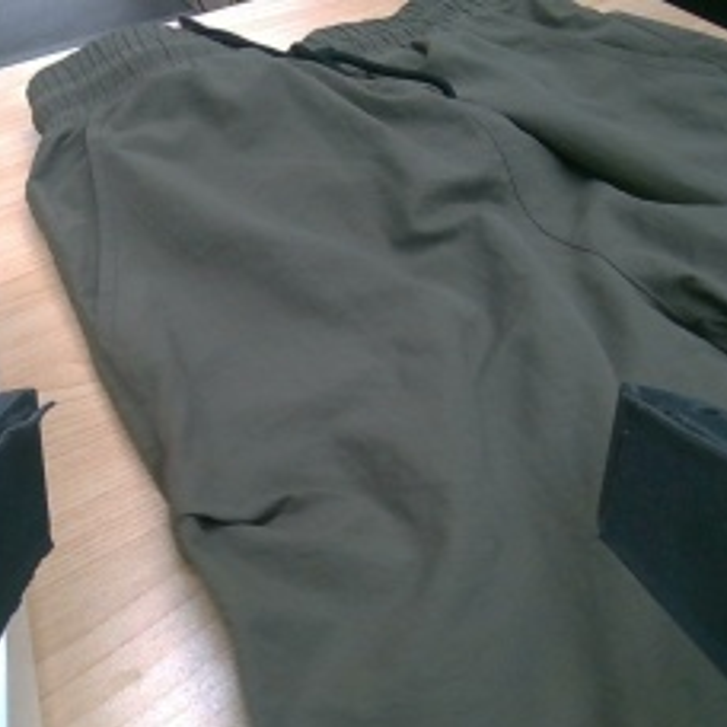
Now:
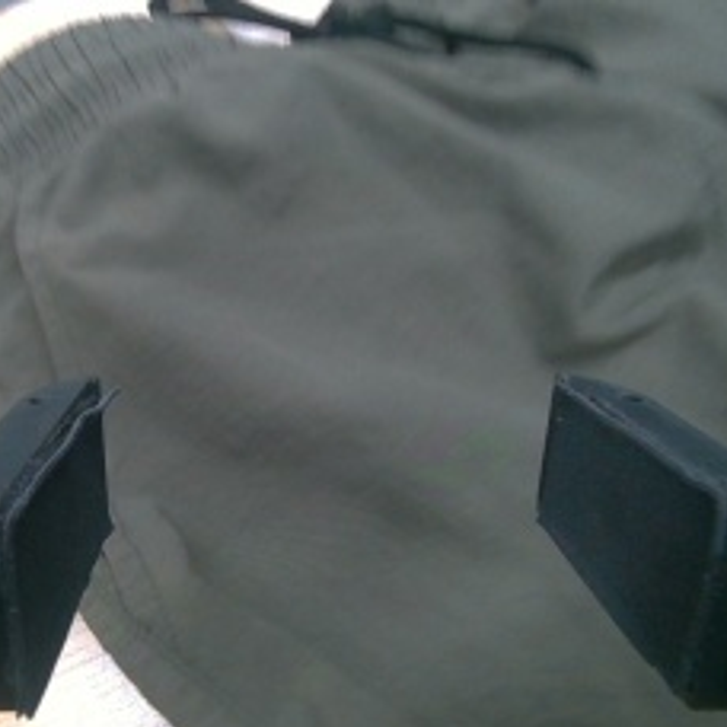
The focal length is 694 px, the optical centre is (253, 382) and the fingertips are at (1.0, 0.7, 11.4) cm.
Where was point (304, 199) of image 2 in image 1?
[262, 140]
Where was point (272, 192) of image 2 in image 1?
[244, 132]
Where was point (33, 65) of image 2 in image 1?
[109, 45]
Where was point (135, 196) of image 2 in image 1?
[161, 120]
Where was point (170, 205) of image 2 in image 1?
[182, 127]
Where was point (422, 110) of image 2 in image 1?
[338, 99]
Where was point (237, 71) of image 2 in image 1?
[232, 62]
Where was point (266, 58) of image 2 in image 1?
[250, 58]
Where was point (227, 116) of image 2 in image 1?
[223, 83]
